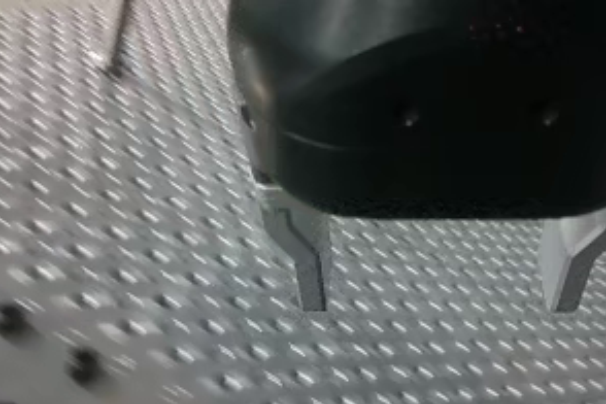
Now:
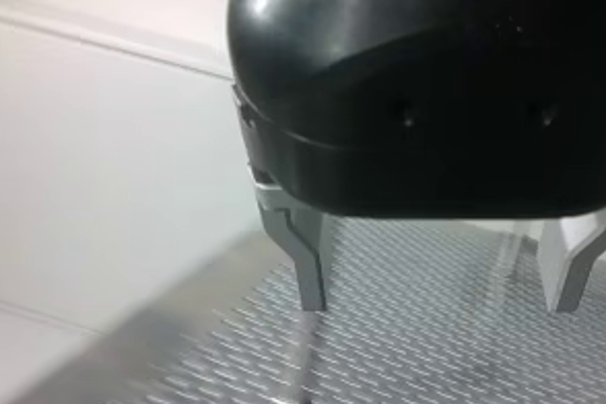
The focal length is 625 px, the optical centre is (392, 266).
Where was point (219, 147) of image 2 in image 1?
out of view
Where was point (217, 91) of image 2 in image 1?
out of view
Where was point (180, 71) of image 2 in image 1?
out of view
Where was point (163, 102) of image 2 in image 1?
out of view
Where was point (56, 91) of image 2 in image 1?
out of view
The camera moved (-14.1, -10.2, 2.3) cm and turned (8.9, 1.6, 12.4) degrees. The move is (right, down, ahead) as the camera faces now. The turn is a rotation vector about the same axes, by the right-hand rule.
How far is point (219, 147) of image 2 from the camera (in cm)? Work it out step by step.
Same point in image 1: out of view, so can't triangulate
Depth by eye ~ 129.7 cm
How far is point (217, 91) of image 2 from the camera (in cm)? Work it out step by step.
Same point in image 1: out of view, so can't triangulate
Depth by eye ~ 125.5 cm
